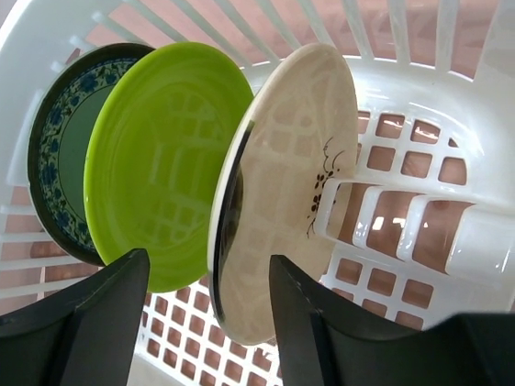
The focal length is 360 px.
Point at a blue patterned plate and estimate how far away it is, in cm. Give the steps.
Pixel: (69, 110)
Opposite edges: (56, 242), (102, 47)
Span in the image = sqrt((102 - 56)**2 + (242 - 47)**2) = 200 px
Physical span ~ 11.9 cm
Depth = focal length * physical span / span in the image = 360 * 11.9 / 200 = 21.4 cm
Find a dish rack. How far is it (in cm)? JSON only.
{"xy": [430, 59], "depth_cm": 19.7}
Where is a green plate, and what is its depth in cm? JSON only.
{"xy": [169, 118], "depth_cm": 20.0}
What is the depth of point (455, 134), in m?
0.218
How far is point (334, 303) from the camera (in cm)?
9.0
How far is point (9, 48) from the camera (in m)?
0.205
